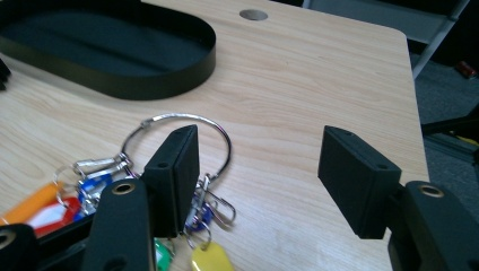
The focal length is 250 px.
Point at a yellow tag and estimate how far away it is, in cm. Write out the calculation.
Pixel: (210, 260)
Endpoints: (192, 256), (226, 256)
Size in pixels = 226 - 192 = 34 px
True size ~ 2.0 cm
Distance = focal length * true size / size in pixels = 250 * 2.0 / 34 = 14.7 cm
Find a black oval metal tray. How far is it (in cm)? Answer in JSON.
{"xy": [129, 47], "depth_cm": 31.2}
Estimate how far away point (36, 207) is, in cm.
15.5
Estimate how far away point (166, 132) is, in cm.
21.9
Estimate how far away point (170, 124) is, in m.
0.226
